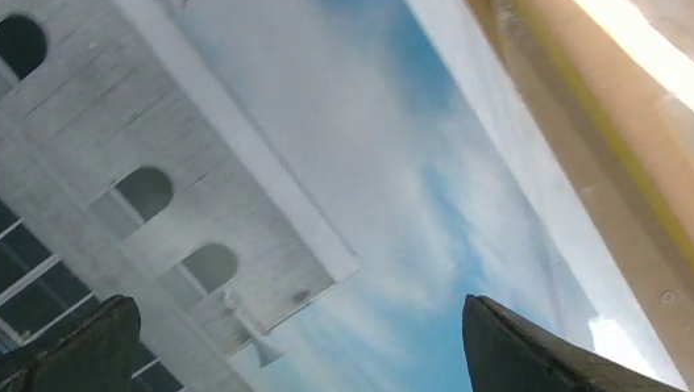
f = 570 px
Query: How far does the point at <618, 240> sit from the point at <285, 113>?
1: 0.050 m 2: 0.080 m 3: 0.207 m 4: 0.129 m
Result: 4
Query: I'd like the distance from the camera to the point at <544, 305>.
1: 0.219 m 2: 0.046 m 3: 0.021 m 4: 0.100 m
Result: 1
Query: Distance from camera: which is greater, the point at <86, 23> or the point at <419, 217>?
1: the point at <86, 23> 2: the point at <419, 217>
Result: 2
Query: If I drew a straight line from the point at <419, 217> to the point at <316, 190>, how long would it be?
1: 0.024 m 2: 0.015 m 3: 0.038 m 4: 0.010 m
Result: 3
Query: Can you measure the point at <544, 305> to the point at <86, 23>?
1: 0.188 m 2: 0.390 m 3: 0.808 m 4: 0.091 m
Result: 1
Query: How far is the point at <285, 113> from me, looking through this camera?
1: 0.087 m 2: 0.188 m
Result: 2
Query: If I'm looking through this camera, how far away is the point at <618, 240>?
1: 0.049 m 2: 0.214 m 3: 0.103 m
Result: 2
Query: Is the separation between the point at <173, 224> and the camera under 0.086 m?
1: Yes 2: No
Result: 2
